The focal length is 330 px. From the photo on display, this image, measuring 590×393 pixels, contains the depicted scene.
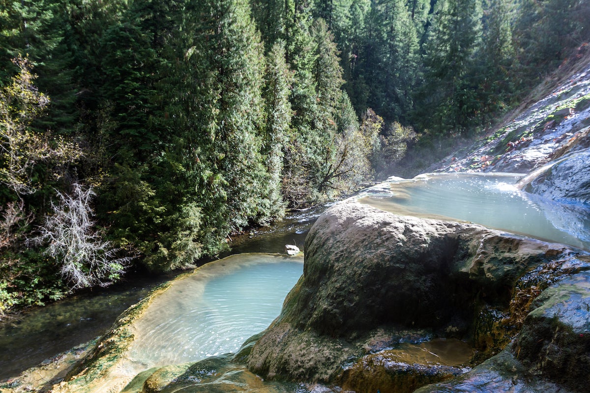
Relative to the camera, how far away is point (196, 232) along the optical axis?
14.2 metres

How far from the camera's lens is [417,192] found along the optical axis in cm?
672

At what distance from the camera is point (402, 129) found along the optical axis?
3953 centimetres

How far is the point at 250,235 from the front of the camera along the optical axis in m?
18.3

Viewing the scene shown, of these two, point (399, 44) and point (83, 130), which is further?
point (399, 44)

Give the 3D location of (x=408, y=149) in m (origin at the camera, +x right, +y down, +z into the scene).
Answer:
(13.20, -5.44, 38.00)

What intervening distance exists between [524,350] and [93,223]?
14.4m

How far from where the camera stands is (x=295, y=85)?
917 inches

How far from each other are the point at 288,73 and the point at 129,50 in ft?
32.1

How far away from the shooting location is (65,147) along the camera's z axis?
12242 millimetres

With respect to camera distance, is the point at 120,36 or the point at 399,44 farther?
the point at 399,44

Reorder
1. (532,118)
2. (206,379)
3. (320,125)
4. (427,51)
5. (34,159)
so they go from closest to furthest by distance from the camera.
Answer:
(206,379)
(34,159)
(532,118)
(320,125)
(427,51)

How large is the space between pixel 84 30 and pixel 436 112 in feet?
93.0

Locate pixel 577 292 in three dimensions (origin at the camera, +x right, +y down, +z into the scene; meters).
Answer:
(1.89, 0.64, 2.19)

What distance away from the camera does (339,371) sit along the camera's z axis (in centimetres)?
354

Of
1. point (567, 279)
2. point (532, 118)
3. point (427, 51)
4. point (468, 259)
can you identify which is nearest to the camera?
point (567, 279)

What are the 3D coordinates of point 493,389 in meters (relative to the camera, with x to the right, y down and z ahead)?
(1.26, 1.22, 2.07)

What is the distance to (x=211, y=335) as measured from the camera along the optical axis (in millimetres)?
7660

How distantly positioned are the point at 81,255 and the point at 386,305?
11541mm

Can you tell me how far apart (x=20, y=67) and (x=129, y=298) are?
32.6ft

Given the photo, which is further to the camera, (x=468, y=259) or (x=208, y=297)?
(x=208, y=297)

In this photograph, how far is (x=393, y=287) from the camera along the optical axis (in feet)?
12.4

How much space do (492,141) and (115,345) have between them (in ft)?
55.6
